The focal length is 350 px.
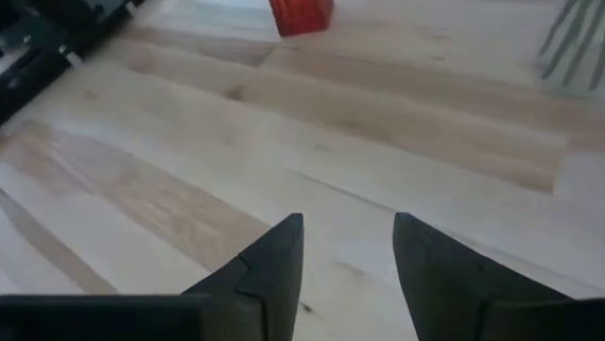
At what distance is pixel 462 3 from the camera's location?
0.995 feet

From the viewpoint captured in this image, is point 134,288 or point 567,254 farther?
point 134,288

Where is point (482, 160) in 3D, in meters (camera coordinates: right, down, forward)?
(0.116, -0.006, 0.216)

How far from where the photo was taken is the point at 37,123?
15.93 inches

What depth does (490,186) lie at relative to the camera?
0.205 m

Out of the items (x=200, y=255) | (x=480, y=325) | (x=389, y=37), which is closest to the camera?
(x=480, y=325)

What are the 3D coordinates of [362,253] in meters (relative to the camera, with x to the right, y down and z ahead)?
(0.036, 0.050, 0.207)

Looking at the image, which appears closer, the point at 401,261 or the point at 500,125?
the point at 401,261

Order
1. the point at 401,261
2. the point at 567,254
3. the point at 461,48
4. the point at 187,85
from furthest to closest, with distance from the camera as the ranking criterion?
the point at 187,85 > the point at 461,48 > the point at 567,254 > the point at 401,261

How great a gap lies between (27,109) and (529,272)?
0.536 metres

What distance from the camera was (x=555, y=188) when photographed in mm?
192

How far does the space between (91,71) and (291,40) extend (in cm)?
26.6

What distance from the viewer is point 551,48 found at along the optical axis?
0.247 m

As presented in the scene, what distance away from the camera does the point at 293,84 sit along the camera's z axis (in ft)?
1.017

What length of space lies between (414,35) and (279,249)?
28.0cm

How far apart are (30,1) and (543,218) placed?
0.581 m

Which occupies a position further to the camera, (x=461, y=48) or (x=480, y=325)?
(x=461, y=48)

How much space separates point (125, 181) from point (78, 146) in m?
0.096

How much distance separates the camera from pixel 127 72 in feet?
1.340

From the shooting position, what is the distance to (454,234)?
0.196m

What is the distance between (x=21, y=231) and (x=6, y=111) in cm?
20.2

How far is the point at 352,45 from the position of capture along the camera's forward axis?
1.035ft

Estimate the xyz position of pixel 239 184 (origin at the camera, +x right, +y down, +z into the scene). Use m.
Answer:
(-0.048, 0.010, 0.265)
